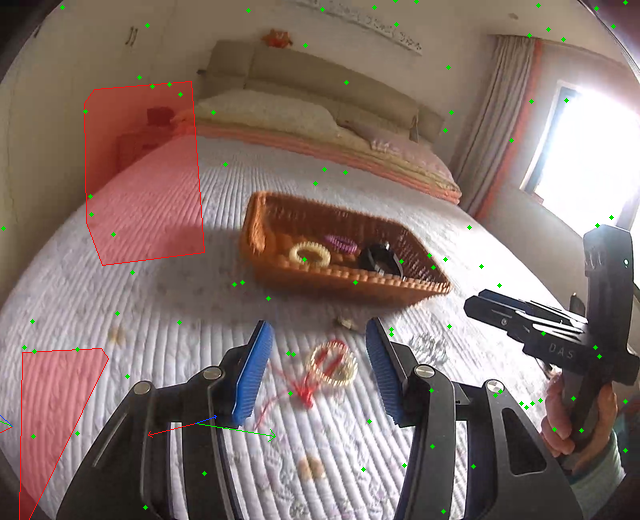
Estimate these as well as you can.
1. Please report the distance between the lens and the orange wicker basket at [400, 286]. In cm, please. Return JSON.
{"value_cm": 28.2}
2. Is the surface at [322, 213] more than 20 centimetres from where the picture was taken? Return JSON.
{"value": true}
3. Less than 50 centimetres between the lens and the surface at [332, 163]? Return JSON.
{"value": false}
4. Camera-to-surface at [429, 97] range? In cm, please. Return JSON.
{"value_cm": 164.5}
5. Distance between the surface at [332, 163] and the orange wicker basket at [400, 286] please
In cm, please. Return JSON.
{"value_cm": 96.4}
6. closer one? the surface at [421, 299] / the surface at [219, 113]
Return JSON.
{"value": "surface at [421, 299]"}
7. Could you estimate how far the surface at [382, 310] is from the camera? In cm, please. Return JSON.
{"value_cm": 33.0}
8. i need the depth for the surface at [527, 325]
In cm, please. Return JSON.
{"value_cm": 12.7}
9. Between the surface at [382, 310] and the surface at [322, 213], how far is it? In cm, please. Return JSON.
{"value_cm": 18.5}
